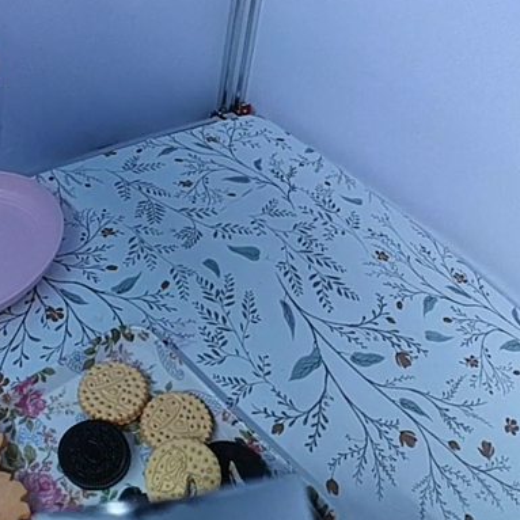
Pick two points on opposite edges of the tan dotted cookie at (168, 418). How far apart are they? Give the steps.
Real size ≈ 4.6 cm
Edge pixels: (140, 422), (210, 414)
Apparent size = √((210 − 140)² + (422 − 414)²) = 70 px
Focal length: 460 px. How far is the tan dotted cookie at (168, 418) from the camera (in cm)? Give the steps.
Depth = focal length × real size ÷ apparent size = 460 × 4.6 ÷ 70 = 30.2 cm
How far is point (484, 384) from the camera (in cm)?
34.7
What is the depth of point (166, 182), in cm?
49.6
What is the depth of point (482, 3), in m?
0.35
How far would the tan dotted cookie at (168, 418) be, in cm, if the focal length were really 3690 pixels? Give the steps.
Depth = focal length × real size ÷ apparent size = 3690 × 4.6 ÷ 70 = 242.5 cm
